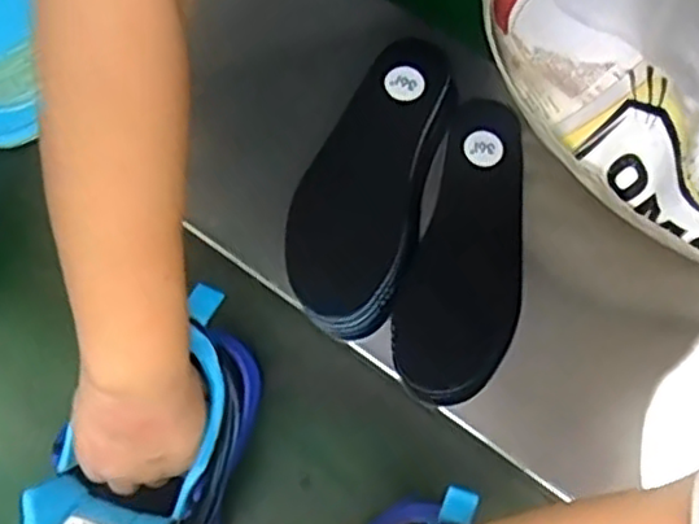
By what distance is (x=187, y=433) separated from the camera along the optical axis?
0.412 m

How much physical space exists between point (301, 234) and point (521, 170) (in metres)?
0.167

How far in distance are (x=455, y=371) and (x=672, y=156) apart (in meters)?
0.242

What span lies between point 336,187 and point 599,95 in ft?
0.773

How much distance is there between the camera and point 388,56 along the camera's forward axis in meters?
0.556

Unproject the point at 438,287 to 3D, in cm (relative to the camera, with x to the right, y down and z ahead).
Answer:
(5.9, 1.7, 51.6)

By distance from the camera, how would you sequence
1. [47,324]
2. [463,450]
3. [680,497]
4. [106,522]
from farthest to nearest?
[47,324], [463,450], [106,522], [680,497]

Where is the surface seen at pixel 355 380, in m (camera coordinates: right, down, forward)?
(0.004, 0.077, 0.508)

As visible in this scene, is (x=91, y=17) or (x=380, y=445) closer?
(x=91, y=17)

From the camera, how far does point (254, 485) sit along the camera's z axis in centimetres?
50.0

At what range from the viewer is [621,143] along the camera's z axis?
1.030ft

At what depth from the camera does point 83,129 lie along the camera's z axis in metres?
0.301

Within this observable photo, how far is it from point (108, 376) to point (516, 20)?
9.16 inches

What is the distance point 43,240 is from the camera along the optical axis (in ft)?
1.837

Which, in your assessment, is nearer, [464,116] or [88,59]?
[88,59]

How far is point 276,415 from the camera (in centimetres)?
50.6

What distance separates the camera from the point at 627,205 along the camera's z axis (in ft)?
1.023

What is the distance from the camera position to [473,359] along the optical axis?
0.504m

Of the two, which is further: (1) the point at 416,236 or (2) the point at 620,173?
(1) the point at 416,236

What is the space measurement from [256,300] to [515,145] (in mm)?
215

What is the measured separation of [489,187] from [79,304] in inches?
11.92

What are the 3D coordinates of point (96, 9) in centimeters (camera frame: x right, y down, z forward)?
(-9.2, -9.2, 29.0)

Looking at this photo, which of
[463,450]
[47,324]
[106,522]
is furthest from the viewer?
[47,324]
